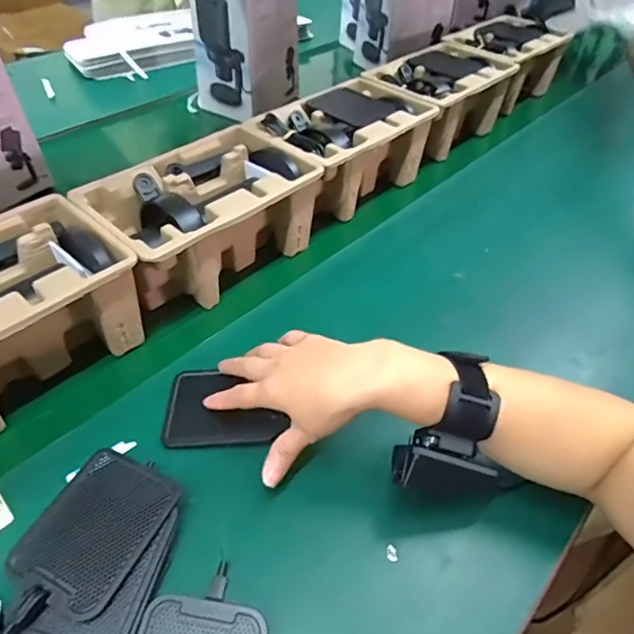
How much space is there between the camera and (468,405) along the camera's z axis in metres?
0.33

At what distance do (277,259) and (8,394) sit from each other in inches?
12.66

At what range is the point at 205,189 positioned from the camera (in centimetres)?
57.1

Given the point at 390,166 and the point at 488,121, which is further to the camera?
the point at 488,121

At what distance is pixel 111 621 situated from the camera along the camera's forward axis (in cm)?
31.2

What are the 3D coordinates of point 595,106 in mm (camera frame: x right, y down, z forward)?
(575, -433, 1039)

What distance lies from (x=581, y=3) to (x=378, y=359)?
41.64 inches

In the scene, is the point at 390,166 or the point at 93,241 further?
the point at 390,166

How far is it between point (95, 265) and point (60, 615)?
27.1cm

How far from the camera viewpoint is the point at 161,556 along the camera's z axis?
0.34 metres

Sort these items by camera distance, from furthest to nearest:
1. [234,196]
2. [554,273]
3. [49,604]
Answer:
[554,273] > [234,196] > [49,604]

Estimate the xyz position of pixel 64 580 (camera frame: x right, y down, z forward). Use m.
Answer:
(-0.162, 0.169, 0.323)

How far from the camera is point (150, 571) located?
33.3cm

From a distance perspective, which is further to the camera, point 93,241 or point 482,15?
point 482,15

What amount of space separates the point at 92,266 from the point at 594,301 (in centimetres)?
55.0

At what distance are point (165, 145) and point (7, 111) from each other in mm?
990

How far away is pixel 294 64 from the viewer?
2.909ft

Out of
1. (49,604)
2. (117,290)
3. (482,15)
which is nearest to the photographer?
(49,604)

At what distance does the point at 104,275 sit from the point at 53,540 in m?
0.20

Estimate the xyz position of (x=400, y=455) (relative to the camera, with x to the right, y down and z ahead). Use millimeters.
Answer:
(60, 100, 362)

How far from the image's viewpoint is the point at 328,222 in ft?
2.23

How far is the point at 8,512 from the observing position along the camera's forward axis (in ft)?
1.22

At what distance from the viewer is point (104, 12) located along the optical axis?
54.07 inches
